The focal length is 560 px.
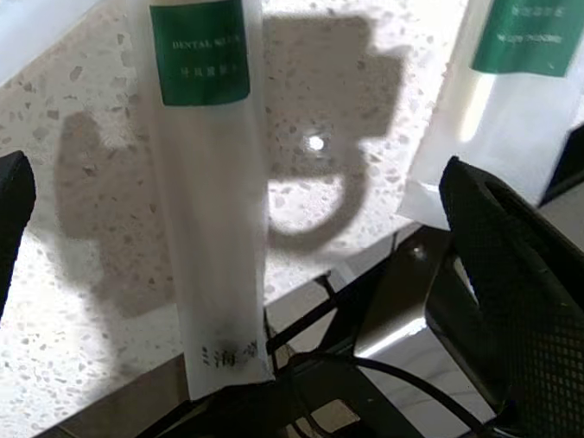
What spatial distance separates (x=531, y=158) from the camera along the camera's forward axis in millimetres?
192

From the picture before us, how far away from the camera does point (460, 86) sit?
0.182 meters

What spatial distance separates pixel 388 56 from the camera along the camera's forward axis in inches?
7.00

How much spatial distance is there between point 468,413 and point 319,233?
270 mm

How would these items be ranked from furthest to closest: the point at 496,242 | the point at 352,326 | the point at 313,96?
1. the point at 352,326
2. the point at 313,96
3. the point at 496,242

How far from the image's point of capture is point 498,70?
175 millimetres

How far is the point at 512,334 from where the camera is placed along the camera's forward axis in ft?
0.352

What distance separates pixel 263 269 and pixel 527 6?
114mm

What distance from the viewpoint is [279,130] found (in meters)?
0.183

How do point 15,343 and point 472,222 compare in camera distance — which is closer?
point 472,222

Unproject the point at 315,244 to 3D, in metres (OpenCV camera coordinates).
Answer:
(0.008, 0.009, 0.217)

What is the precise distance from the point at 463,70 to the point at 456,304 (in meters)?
0.229

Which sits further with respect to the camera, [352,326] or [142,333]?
[352,326]

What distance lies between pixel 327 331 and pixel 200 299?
0.193 m

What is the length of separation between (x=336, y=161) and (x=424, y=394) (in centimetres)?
25.6

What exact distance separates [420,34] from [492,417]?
33.5 cm

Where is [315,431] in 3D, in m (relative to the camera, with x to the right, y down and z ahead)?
(0.015, 0.150, 0.409)

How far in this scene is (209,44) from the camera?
5.73 inches

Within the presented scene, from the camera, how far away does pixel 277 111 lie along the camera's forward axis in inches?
7.06

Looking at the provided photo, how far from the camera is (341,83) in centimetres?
17.9

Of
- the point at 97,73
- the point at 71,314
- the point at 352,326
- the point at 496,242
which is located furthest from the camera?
the point at 352,326

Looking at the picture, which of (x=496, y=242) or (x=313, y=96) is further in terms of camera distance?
(x=313, y=96)

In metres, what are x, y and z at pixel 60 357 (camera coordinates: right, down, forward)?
(-0.094, 0.057, 0.218)
